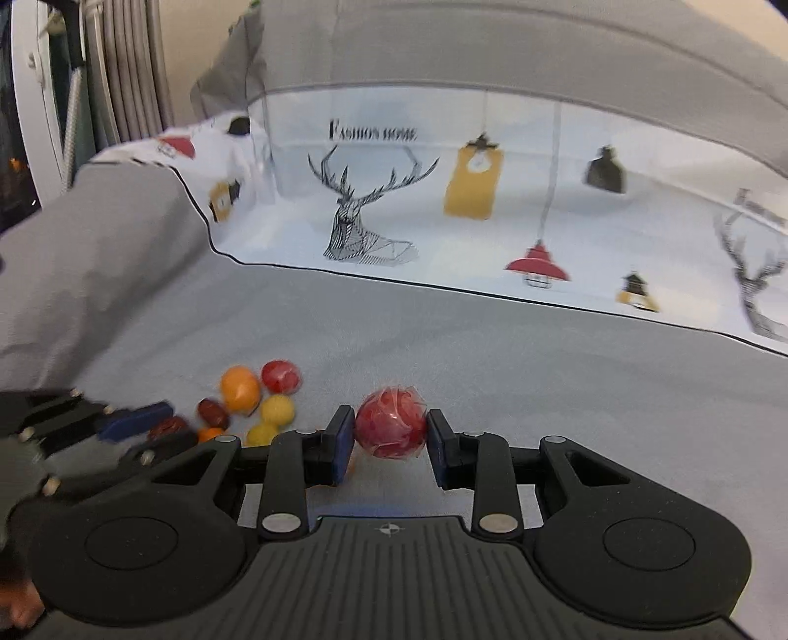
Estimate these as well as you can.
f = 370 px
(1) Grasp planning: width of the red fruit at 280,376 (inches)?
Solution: My estimate is 1.4 in.
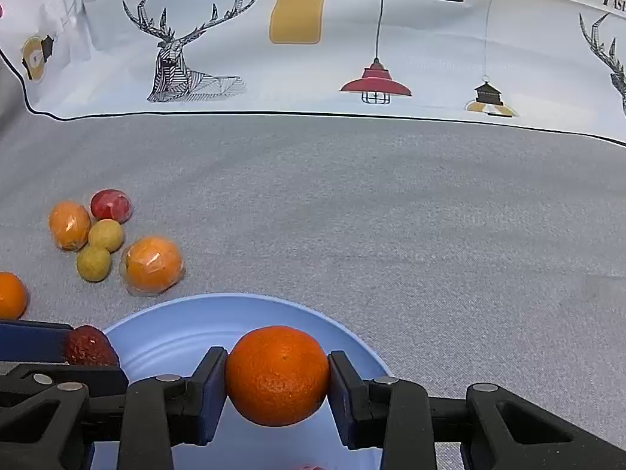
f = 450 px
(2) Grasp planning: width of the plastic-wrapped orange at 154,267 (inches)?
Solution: My estimate is 1.7 in.
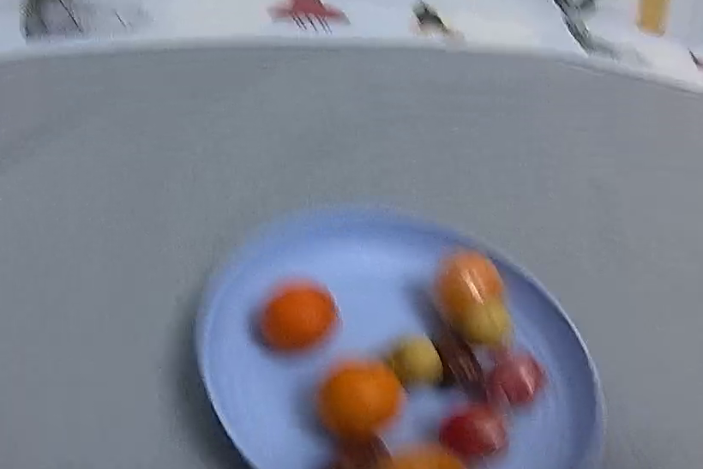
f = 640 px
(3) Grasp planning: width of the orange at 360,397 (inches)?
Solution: My estimate is 1.5 in.
